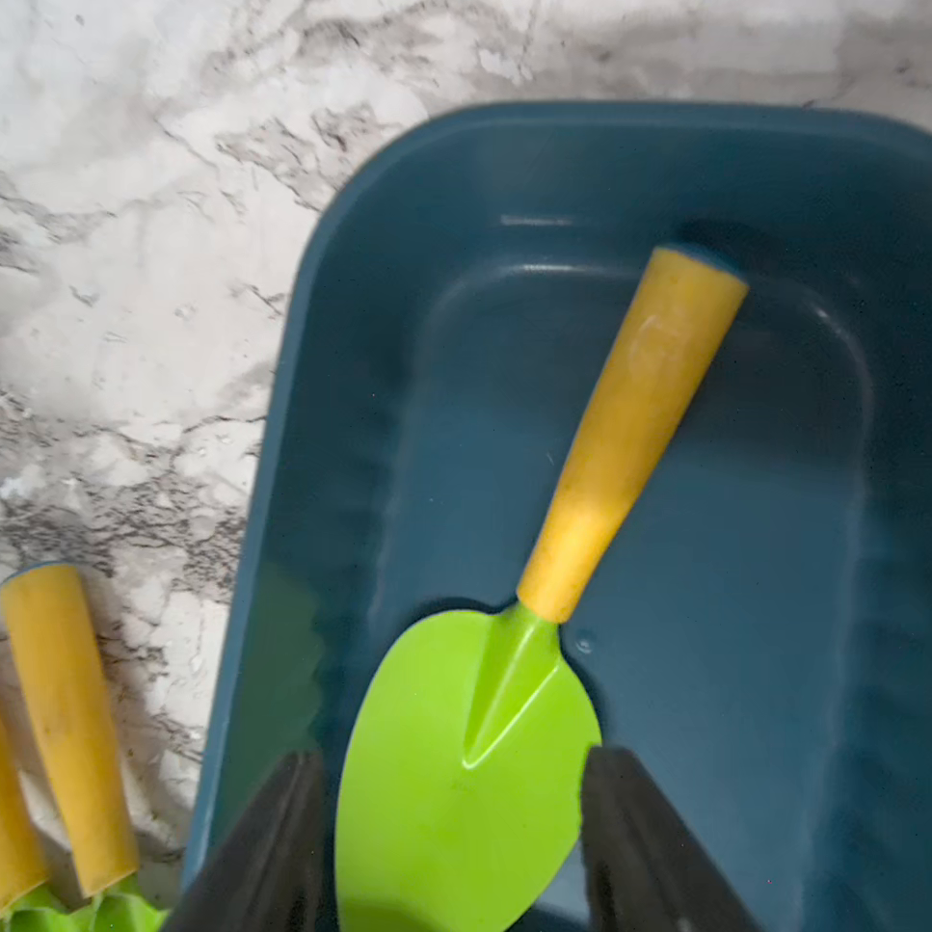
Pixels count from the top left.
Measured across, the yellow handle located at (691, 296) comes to 2 cm.
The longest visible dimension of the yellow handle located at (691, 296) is 10 cm.
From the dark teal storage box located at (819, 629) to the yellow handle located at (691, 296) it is 9 cm.
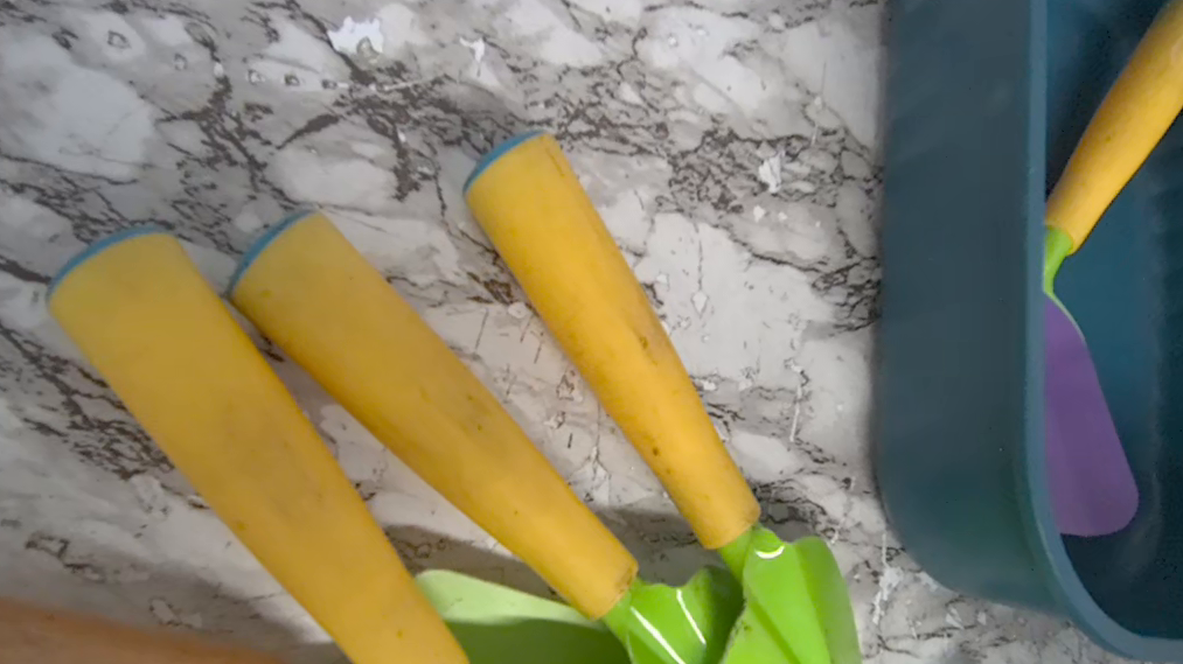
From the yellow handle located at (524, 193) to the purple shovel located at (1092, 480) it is 21 cm.
